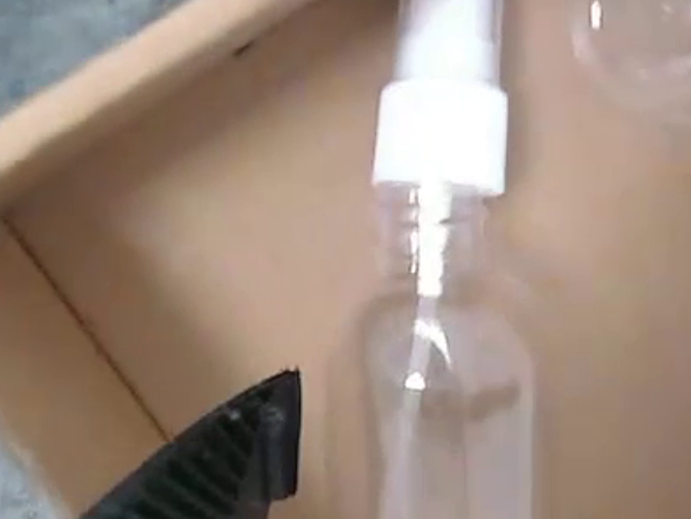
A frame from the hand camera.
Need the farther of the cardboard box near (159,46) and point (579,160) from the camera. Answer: point (579,160)
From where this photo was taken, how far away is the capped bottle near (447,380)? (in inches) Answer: 6.6 in
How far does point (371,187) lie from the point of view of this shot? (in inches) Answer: 6.5 in
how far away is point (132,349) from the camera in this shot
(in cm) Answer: 16.5 cm
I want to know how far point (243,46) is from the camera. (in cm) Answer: 15.2 cm
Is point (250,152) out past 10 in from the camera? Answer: no
